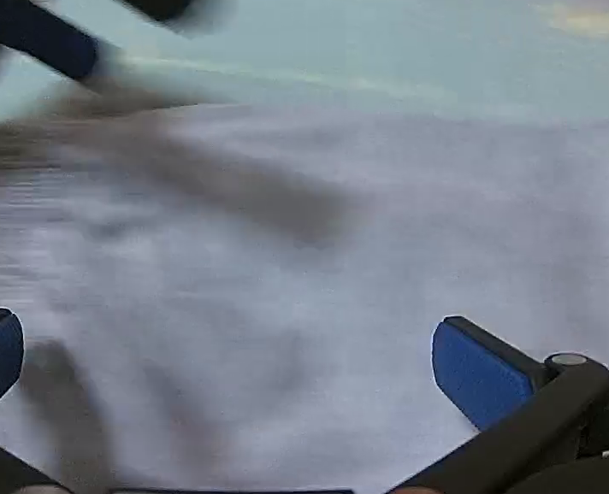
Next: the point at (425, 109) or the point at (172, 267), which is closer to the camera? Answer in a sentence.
Comparing the point at (425, 109) with the point at (172, 267), the nearer to the camera is the point at (172, 267).
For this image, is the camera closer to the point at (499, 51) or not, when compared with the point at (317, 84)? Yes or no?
No.
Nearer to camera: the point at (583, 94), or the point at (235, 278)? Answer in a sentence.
Of the point at (583, 94) and the point at (235, 278), the shallower in depth is the point at (235, 278).
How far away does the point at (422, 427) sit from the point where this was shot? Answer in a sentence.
In camera coordinates, the point at (422, 427) has a depth of 19.9 cm.
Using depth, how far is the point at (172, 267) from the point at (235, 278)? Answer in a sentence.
The vector from the point at (172, 267) to the point at (235, 278) has a length of 2.4 cm.
